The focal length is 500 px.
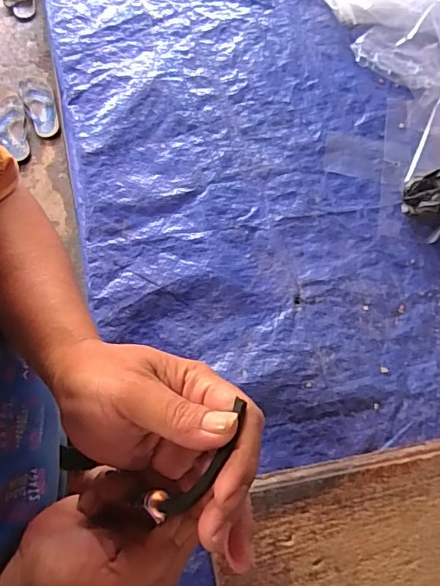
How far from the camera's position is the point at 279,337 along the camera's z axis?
0.575 m

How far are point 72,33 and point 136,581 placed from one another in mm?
687

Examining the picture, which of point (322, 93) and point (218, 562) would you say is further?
point (322, 93)

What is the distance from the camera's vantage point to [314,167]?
0.665 metres

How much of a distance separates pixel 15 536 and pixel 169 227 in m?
0.365

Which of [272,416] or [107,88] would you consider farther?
[107,88]

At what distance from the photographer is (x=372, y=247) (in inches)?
25.01

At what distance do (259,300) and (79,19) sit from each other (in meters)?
0.497

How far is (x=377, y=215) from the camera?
651 millimetres

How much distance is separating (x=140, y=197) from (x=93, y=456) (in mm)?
372

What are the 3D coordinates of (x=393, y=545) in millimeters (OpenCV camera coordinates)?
(154, 226, 502)

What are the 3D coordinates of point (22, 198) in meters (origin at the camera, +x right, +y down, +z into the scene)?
(-0.160, -0.077, 0.385)

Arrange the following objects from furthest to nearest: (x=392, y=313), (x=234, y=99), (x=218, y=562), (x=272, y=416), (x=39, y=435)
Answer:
(x=234, y=99), (x=392, y=313), (x=272, y=416), (x=218, y=562), (x=39, y=435)

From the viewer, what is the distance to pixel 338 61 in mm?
728

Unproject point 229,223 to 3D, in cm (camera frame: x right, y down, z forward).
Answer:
(1.0, -8.8, 61.5)

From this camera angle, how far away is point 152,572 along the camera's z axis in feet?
0.957

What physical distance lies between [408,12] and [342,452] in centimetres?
63.3

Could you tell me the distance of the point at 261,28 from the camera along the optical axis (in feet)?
2.411

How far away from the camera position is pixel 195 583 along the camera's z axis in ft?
1.599

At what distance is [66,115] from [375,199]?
16.61 inches

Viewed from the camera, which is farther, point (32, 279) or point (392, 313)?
point (392, 313)

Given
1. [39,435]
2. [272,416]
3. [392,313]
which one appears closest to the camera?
[39,435]

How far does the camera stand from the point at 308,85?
70.8cm
